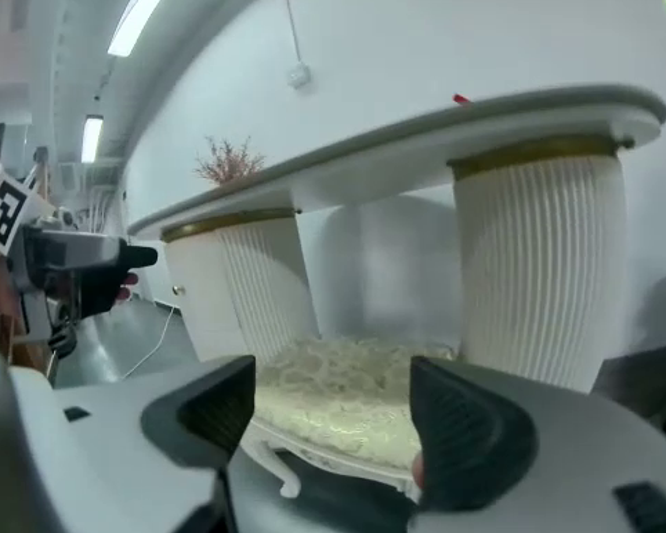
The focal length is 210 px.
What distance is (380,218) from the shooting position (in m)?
0.73

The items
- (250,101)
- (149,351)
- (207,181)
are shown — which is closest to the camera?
(250,101)

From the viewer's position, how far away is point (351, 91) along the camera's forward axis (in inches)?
24.91

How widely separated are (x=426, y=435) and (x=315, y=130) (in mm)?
915

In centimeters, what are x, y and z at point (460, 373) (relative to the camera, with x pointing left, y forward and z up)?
(-4.8, 6.8, -4.0)

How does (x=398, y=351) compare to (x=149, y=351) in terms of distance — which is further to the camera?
(x=149, y=351)

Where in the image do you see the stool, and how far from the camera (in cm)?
[341,406], 26.4 cm

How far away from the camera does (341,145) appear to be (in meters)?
0.20

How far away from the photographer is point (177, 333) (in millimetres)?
1622

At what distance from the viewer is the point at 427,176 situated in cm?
36.3

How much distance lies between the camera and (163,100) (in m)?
1.27

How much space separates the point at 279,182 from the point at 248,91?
1.05 meters

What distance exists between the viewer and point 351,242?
0.80 meters

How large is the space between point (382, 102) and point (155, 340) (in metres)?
2.41

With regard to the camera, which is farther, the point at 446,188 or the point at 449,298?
the point at 449,298

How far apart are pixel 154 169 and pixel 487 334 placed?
2588 millimetres

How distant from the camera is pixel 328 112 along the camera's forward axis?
696 mm

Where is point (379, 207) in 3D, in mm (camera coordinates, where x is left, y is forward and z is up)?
(-166, 719, 208)
